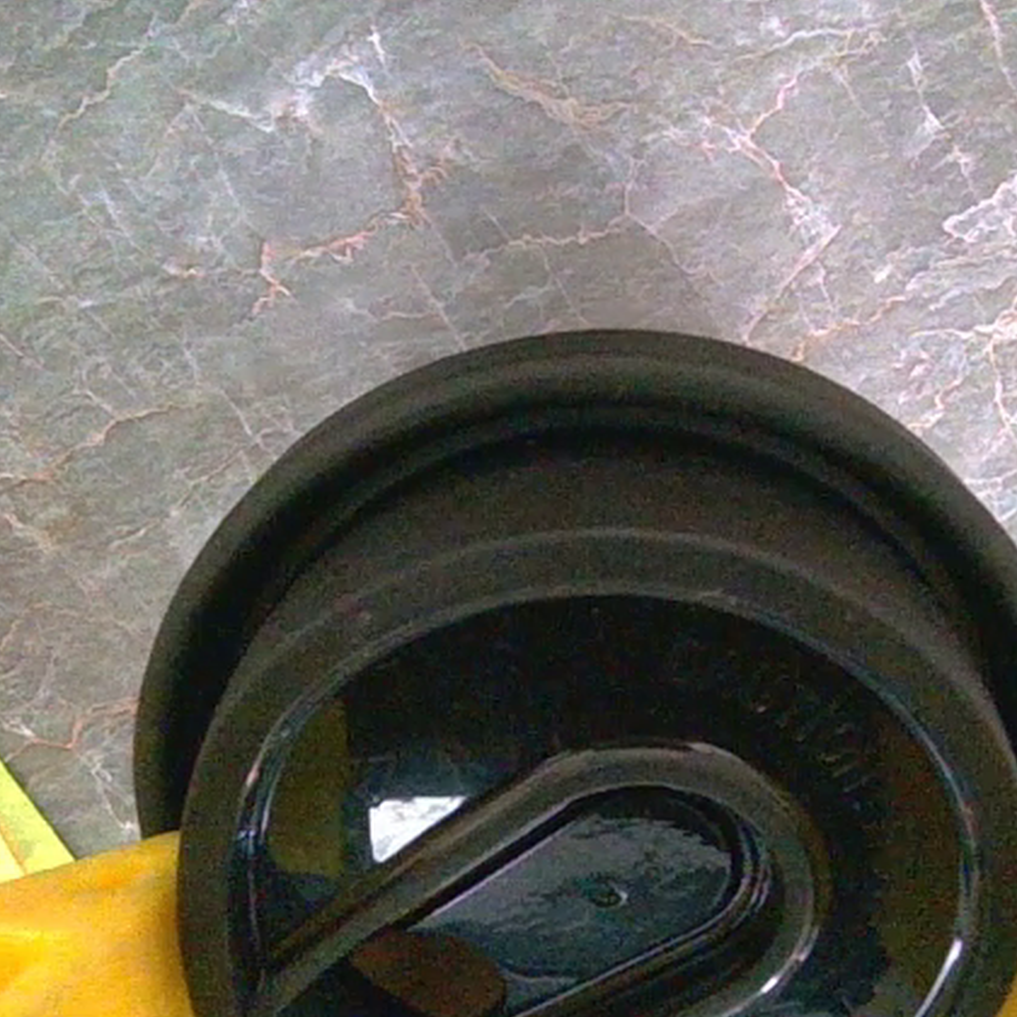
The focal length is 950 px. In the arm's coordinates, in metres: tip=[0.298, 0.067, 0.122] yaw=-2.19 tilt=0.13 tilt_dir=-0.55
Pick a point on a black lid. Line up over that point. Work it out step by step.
Black lid: at (596, 797)
Going straight down, the gripper lands at: (609, 878)
Error right in the image ≈ -0.001 m
Error up in the image ≈ 0.014 m
Image right, in the arm's axes = (cos(yaw), sin(yaw)) = (cos(-2.19), sin(-2.19)) = (-0.580, -0.814)
Image up, in the arm's axes = (-sin(yaw), cos(yaw)) = (0.814, -0.580)
Move = error right × image right + error up × image up = -0.001 × (-0.580, -0.814) + 0.014 × (0.814, -0.580) = (0.012, -0.007) m
New position = tip + move = (0.298, 0.067) + (0.012, -0.007) = (0.310, 0.060) m
Distance to move = √(0.012² + (-0.007)²) = 0.014 m
Lined up to begin with (within 0.02 m)? 0.014 < 0.02, so yes
